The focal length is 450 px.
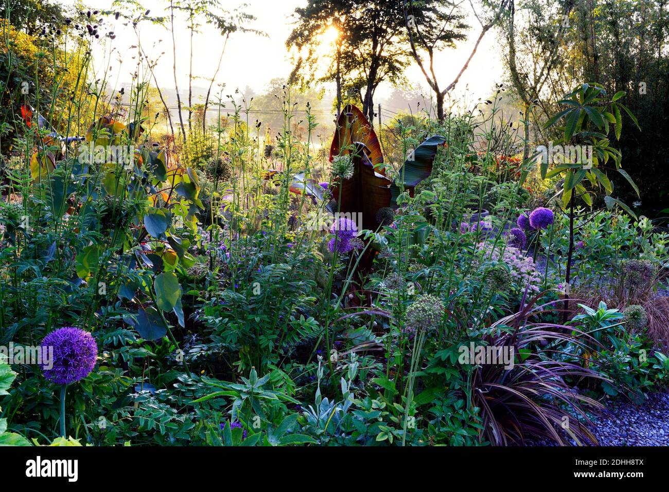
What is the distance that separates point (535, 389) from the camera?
2334 millimetres

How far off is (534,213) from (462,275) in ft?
6.31

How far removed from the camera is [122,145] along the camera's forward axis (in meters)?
2.17

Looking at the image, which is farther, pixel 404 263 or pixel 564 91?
pixel 564 91

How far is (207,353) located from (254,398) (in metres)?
0.67

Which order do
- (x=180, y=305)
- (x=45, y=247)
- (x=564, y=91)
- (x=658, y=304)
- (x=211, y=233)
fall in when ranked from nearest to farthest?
1. (x=45, y=247)
2. (x=180, y=305)
3. (x=211, y=233)
4. (x=658, y=304)
5. (x=564, y=91)

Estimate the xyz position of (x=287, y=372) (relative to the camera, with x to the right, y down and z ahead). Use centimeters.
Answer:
(-26, 71, 252)

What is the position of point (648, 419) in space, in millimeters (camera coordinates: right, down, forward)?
(1811, 1003, 2598)

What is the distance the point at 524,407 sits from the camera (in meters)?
2.31

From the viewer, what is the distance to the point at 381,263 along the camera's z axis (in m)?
3.84

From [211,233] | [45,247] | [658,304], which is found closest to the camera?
[45,247]

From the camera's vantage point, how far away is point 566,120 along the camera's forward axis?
281 cm

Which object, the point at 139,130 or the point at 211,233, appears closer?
the point at 139,130

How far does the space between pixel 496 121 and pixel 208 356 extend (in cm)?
1440

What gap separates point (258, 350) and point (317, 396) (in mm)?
464

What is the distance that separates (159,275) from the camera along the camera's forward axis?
7.23 feet

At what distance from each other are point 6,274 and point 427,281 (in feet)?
6.57

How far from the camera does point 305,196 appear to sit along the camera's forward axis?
312 centimetres

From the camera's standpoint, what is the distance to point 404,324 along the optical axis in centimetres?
192

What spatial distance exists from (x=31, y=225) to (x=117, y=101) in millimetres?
1009

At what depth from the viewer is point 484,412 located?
7.04 ft

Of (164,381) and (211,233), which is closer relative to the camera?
(164,381)

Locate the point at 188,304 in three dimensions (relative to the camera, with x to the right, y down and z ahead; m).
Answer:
(-1.00, 0.40, 3.07)
